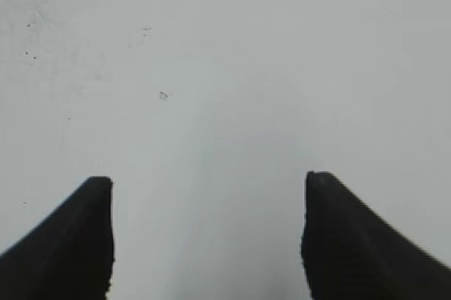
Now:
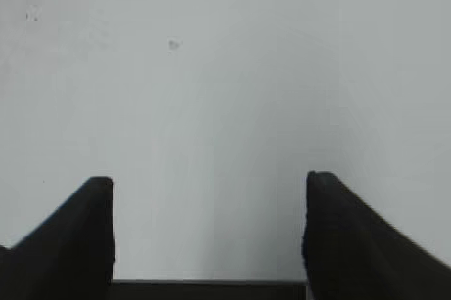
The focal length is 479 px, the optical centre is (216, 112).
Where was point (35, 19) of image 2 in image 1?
[34, 57]
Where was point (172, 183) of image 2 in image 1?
[146, 225]
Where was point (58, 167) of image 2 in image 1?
[34, 198]
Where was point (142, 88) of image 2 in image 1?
[128, 131]
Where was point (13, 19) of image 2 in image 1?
[13, 54]
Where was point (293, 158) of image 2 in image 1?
[267, 214]
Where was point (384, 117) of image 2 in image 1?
[356, 184]
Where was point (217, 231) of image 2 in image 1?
[185, 277]
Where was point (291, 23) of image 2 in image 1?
[275, 89]
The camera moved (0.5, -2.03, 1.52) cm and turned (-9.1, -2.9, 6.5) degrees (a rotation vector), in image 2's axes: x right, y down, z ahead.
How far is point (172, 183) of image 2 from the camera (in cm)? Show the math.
Same point in image 1: (146, 225)
Lens distortion: small
Without the rotation = (146, 225) rotated by (9.1, 2.9, -6.5) degrees = (181, 152)
Shift in y = 152 - 183 = -31 px
Pixels from centre = 152 - 112 = 40 px
Depth = (focal length · move down - pixels from centre · move ahead) / shift = (479 · (-2.03) - 40 · 1.52) / (-31) = (-972.37 - 60.8) / (-31) = -1033.17 / (-31) = 33.3 cm
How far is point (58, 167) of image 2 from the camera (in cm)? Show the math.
Same point in image 1: (34, 198)
Lens distortion: small
Without the rotation = (34, 198) rotated by (9.1, 2.9, -6.5) degrees = (71, 138)
Shift in y = 138 - 167 = -29 px
Pixels from centre = 138 - 112 = 26 px
Depth = (focal length · move down - pixels from centre · move ahead) / shift = (479 · (-2.03) - 26 · 1.52) / (-29) = (-972.37 - 39.52) / (-29) = -1011.89 / (-29) = 34.9 cm
